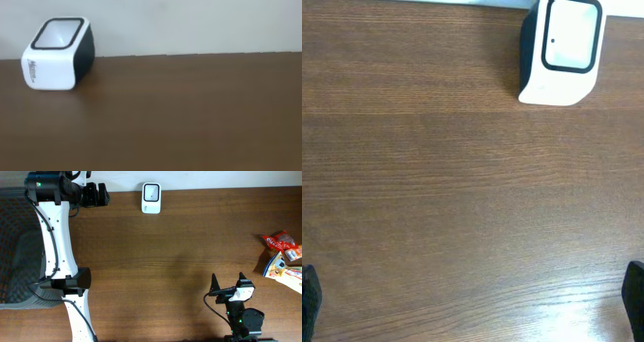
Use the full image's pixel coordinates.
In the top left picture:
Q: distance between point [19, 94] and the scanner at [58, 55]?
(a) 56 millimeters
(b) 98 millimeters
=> b
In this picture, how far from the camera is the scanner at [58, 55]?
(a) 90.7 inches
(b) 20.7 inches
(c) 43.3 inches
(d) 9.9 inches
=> b
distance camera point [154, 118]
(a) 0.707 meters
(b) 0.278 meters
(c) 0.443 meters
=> c
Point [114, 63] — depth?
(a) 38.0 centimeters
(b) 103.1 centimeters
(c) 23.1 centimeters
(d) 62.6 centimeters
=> d
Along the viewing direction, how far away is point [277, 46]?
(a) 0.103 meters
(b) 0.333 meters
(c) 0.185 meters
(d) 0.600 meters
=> d
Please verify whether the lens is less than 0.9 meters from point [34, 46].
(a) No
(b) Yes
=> b
